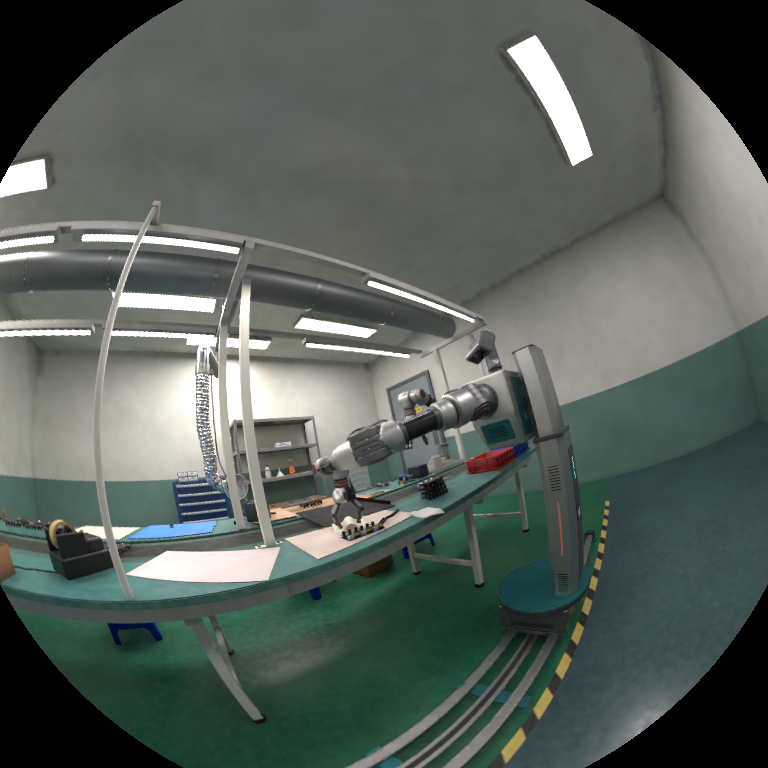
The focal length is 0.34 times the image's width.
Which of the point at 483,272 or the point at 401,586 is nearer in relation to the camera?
the point at 401,586

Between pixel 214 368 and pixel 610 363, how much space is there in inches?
147.59

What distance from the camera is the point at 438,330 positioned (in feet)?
7.263

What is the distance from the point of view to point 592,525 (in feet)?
4.423

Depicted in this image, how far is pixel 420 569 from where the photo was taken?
167.9 cm

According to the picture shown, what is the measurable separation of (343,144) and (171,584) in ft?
7.167

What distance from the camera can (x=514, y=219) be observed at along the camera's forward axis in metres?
1.996

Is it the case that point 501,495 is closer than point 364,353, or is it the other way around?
point 501,495

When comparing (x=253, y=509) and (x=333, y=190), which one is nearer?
(x=253, y=509)

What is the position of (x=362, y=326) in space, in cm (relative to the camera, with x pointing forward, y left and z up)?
(366.0, 30.7, 82.1)

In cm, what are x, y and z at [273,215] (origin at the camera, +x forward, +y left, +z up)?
(157.4, 84.0, 128.0)

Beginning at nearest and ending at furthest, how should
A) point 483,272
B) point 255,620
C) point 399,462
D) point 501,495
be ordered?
point 255,620, point 483,272, point 501,495, point 399,462

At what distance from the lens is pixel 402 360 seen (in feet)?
15.180

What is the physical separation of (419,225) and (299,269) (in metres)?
1.201

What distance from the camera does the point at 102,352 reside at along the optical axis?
36.1cm

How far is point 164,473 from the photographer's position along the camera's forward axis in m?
2.402

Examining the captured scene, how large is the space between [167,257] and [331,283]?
97.1 cm

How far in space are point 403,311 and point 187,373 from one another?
3.194 metres

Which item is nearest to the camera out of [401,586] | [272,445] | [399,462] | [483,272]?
[401,586]

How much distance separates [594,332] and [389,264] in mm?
2459

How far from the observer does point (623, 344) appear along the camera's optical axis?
2010 millimetres

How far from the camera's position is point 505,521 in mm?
2184

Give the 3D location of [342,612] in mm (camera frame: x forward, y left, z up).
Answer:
(1195, 263, -1450)
